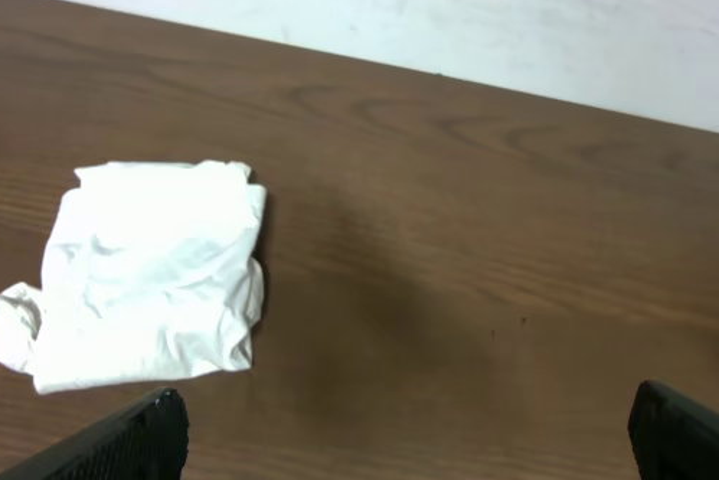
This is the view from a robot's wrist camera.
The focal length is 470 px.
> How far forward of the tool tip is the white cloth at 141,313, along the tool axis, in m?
Looks like 0.217m.
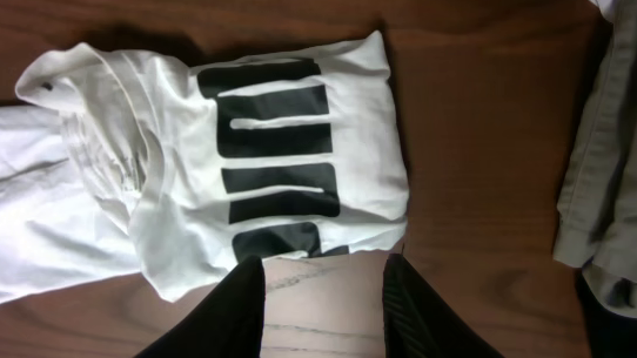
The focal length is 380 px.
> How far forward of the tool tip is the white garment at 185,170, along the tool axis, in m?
Looks like 0.178m.
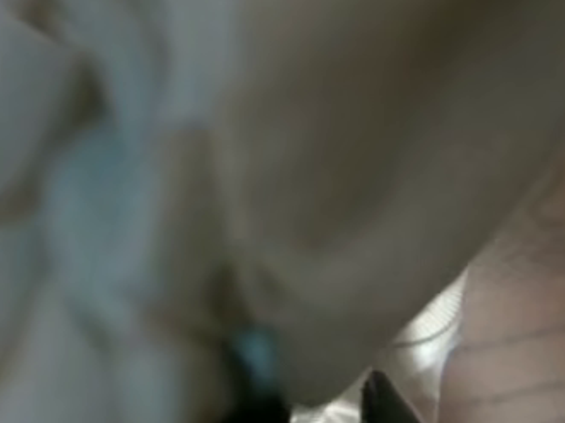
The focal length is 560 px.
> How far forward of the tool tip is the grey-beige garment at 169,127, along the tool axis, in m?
Looks like 0.027m.
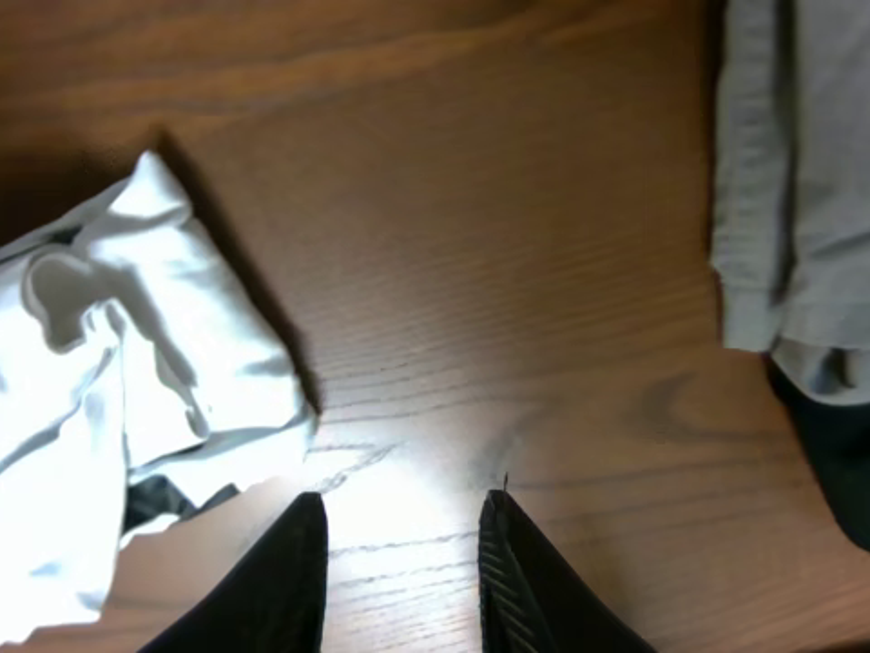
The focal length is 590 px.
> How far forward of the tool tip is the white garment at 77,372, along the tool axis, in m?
Looks like 0.145m.
